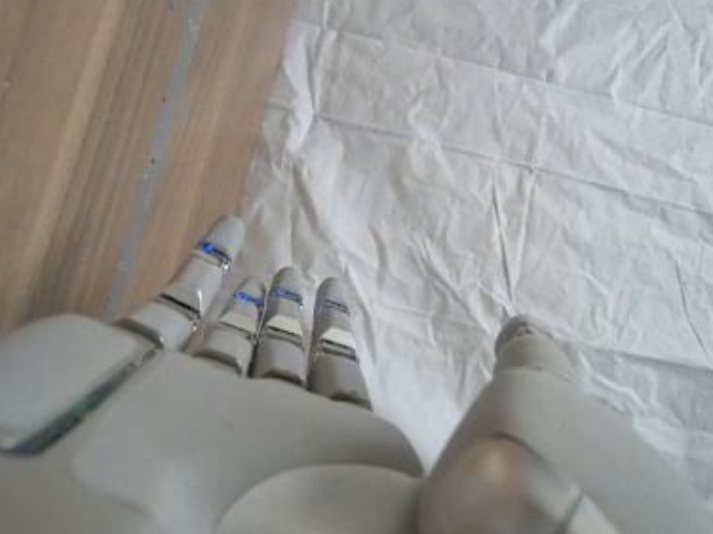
depth of the spot at pixel (145, 208)
0.261 m

Along the viewing direction, how far away is the spot at pixel (130, 267)?
0.259 m

What distance separates the spot at pixel (257, 128) from the camera?
0.506 m

